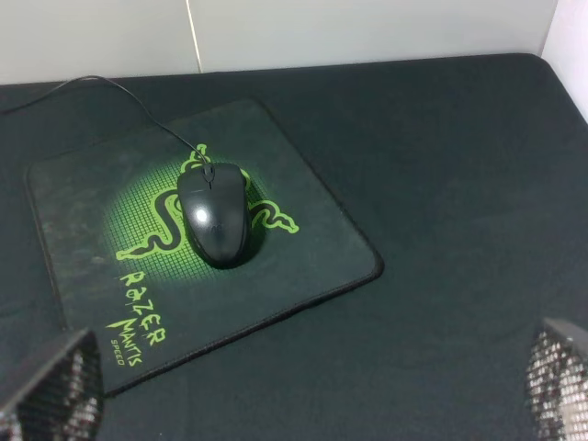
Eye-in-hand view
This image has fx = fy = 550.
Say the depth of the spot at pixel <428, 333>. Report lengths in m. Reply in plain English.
Judging by eye, the spot at pixel <428, 333> is 0.404 meters from the camera.
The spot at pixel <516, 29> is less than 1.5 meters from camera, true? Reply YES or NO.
YES
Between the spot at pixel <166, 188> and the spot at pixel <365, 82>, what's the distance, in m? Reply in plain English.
As the crow flies, the spot at pixel <166, 188> to the spot at pixel <365, 82> is 0.256 meters.
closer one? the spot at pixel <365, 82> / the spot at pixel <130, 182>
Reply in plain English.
Weighing the spot at pixel <365, 82> against the spot at pixel <130, 182> for camera distance, the nearer is the spot at pixel <130, 182>.
